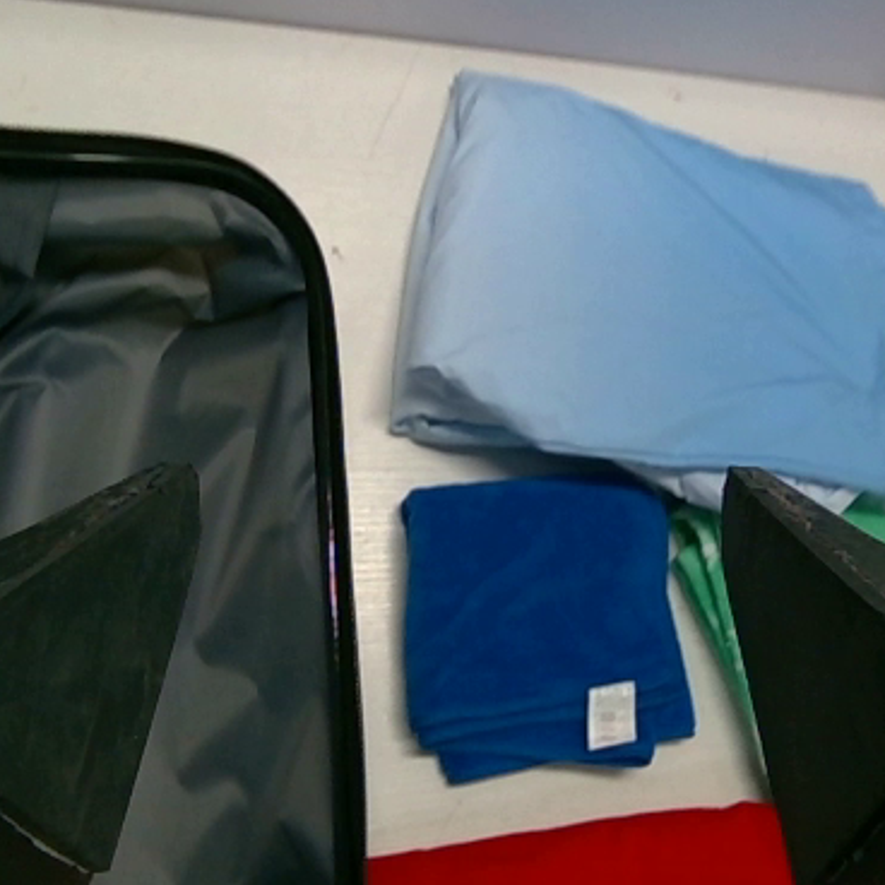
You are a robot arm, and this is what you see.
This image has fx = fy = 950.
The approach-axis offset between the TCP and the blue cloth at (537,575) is 16.1 cm.
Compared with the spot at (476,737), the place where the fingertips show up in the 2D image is higher.
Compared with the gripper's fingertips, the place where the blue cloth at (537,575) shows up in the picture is lower.
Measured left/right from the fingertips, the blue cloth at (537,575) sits 3.0 cm to the right.
